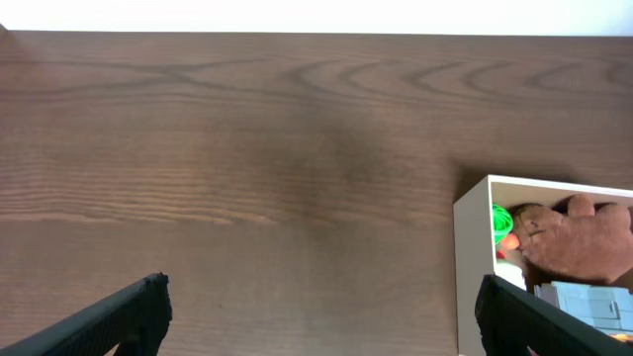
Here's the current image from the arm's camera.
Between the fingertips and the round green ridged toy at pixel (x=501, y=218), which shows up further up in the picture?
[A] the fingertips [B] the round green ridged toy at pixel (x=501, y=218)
[B] the round green ridged toy at pixel (x=501, y=218)

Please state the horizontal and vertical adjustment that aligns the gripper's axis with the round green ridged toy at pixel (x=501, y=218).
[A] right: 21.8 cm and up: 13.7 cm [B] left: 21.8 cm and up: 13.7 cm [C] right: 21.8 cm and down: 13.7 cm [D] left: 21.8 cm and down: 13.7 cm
[C] right: 21.8 cm and down: 13.7 cm

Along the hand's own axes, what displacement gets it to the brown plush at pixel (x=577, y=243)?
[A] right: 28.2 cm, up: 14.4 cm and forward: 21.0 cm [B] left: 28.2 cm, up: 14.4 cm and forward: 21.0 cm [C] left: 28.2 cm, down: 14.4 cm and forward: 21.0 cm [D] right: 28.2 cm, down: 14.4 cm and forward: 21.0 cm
[D] right: 28.2 cm, down: 14.4 cm and forward: 21.0 cm

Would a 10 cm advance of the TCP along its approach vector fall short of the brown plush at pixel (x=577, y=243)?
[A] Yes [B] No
[A] Yes

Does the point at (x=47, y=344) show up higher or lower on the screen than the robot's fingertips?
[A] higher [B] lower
[B] lower

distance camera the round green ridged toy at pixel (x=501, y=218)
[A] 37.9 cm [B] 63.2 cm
[A] 37.9 cm

